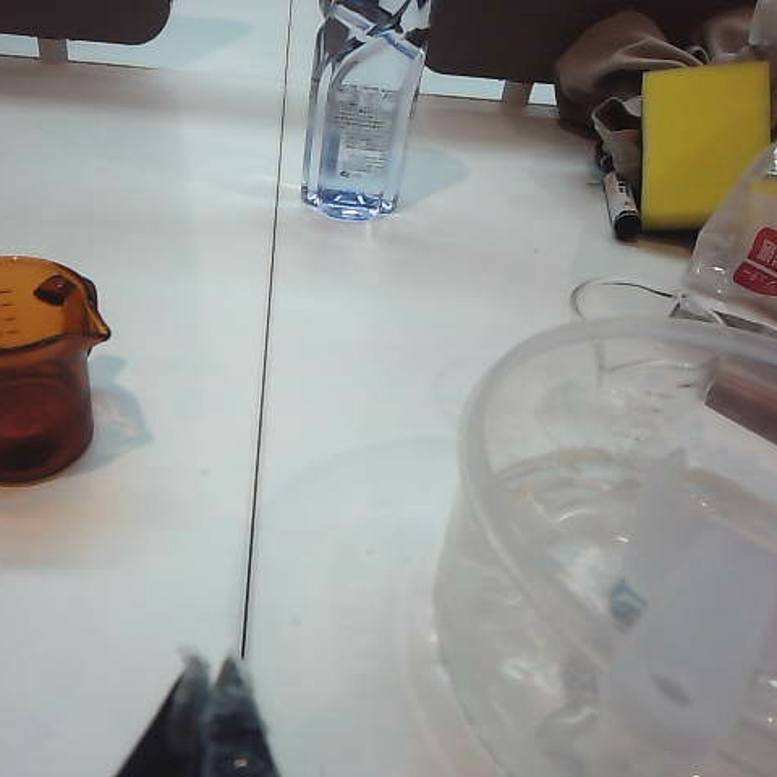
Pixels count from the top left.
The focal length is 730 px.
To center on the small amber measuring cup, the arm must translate left.
